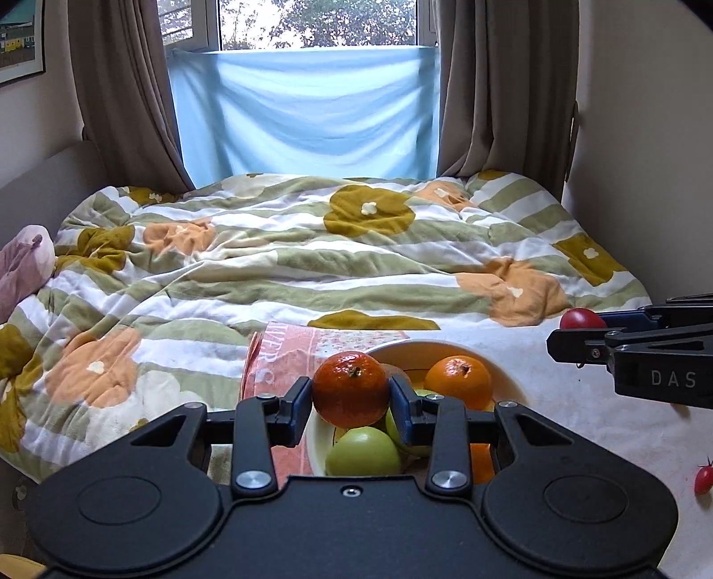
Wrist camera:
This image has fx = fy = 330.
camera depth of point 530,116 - 107cm
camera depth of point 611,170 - 91cm
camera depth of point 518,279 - 75cm
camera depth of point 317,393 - 14cm
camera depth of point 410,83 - 118cm
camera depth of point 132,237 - 82cm
